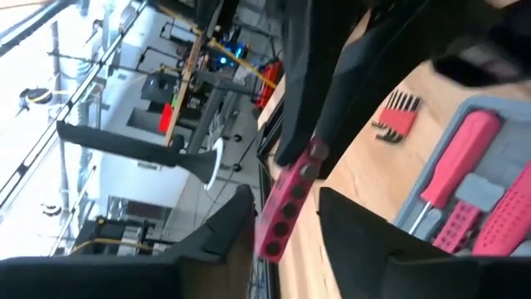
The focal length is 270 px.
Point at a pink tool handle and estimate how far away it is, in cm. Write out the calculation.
Location: (478, 129)
Edges: (431, 203), (489, 112)
Size in pixels = sqrt((489 - 431)^2 + (203 - 112)^2) = 108 px
True size: about 8.8 cm
Distance = focal length * true size / size in pixels = 270 * 8.8 / 108 = 22.0 cm
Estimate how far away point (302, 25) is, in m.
0.097
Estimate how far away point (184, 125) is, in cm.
293.2
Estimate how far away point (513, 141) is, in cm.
20.8
